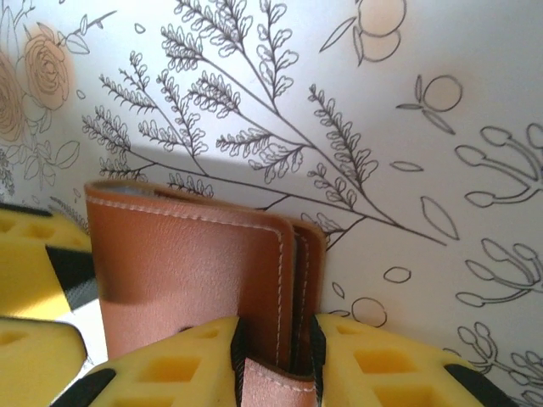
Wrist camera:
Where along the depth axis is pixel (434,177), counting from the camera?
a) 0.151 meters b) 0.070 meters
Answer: b) 0.070 meters
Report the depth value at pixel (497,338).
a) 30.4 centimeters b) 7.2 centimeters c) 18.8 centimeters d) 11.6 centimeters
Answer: b) 7.2 centimeters
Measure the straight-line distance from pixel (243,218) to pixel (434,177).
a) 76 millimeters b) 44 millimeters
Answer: b) 44 millimeters
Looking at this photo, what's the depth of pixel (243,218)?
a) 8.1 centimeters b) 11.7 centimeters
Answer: a) 8.1 centimeters
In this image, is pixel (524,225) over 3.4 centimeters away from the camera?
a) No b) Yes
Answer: b) Yes
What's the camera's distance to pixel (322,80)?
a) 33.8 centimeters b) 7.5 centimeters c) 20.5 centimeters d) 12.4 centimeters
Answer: b) 7.5 centimeters
